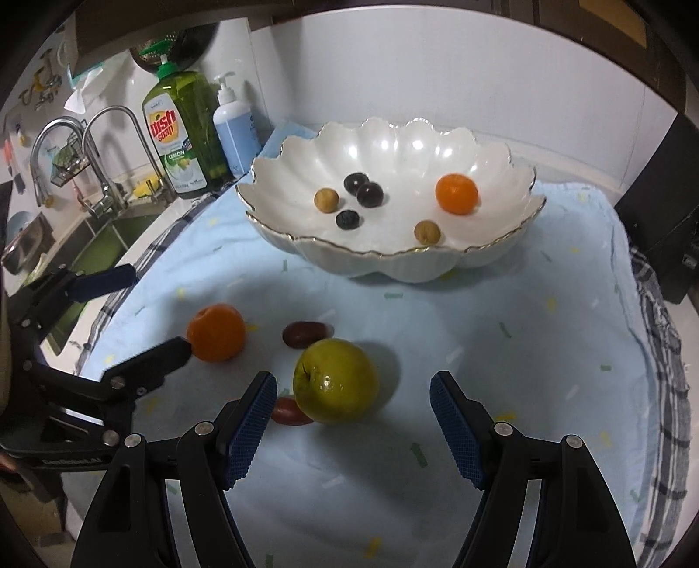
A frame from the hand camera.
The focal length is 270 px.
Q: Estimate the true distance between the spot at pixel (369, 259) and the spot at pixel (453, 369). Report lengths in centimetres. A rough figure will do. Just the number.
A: 9
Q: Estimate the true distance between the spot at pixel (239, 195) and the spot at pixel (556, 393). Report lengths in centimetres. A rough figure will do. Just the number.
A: 29
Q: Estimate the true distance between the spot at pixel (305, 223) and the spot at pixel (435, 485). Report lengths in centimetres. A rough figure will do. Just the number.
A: 24
